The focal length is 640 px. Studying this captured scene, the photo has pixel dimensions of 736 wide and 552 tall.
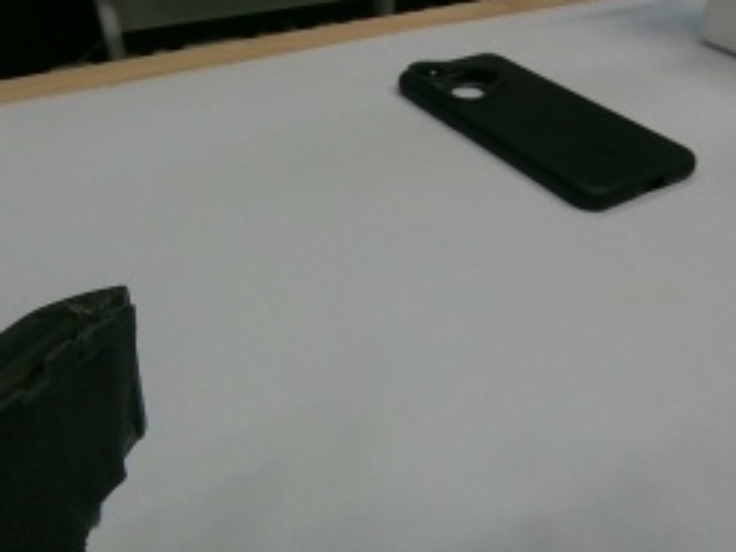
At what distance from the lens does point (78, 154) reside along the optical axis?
315 mm

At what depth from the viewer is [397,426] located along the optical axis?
18.9 centimetres

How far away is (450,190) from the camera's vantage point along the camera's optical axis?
293mm

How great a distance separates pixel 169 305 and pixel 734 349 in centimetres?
19.7

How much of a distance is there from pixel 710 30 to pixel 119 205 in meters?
0.408

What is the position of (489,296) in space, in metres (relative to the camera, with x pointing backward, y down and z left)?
(-0.235, 0.008, -0.045)

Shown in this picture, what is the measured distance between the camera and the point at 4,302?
230 mm

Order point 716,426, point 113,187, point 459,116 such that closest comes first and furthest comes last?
point 716,426 → point 113,187 → point 459,116

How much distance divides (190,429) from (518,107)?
245 mm

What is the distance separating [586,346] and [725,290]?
0.069m

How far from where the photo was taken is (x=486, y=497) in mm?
170

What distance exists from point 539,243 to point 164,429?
0.161 meters

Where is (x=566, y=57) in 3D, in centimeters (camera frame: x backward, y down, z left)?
(-43.1, -14.8, -13.4)

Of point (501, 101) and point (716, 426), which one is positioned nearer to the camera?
point (716, 426)

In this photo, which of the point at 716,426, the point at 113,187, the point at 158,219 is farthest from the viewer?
the point at 113,187

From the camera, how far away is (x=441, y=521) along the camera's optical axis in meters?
0.164

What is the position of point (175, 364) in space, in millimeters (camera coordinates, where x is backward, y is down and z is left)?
(-207, 29, 62)

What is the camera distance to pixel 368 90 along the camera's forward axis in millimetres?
382

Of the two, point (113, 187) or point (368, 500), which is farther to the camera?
point (113, 187)

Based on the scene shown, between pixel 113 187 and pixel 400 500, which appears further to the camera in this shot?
pixel 113 187

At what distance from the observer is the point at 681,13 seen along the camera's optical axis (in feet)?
1.687

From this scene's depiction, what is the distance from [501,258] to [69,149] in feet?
0.714

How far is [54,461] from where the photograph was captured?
71mm
